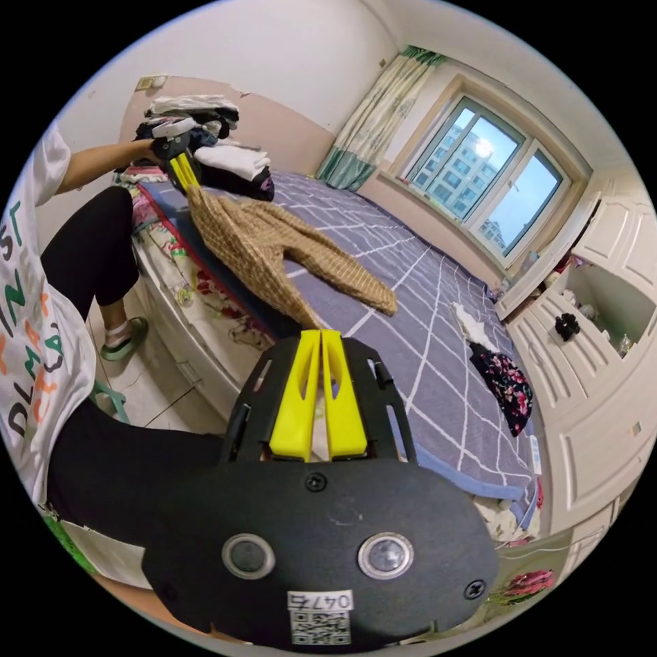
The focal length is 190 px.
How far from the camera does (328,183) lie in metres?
1.787

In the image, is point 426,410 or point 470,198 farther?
point 470,198

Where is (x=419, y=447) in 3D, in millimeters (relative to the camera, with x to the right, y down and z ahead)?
(180, 233, 315)

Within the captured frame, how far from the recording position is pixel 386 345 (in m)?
0.466

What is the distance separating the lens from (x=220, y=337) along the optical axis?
29.8 centimetres

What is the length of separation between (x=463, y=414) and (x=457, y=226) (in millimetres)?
2076

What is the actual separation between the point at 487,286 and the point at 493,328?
0.901 metres

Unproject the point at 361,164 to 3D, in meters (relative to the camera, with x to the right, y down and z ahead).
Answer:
(0.363, -1.847, 1.714)

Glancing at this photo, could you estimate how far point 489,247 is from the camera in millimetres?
1685

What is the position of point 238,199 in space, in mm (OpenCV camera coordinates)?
(-356, -508, 621)

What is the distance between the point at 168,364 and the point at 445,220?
257.9cm

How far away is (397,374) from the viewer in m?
0.417

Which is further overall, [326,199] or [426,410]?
[326,199]

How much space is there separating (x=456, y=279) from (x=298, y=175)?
1.850 meters

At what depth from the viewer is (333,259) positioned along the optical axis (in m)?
0.563

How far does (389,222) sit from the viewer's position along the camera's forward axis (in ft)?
5.772

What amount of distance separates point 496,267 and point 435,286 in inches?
56.54

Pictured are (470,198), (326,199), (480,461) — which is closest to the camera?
(480,461)

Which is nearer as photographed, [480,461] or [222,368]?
[222,368]

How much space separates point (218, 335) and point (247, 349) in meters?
0.057

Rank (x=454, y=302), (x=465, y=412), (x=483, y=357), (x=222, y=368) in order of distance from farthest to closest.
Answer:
(x=454, y=302)
(x=483, y=357)
(x=465, y=412)
(x=222, y=368)

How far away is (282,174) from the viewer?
1.339m

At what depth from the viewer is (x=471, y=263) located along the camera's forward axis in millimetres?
1750
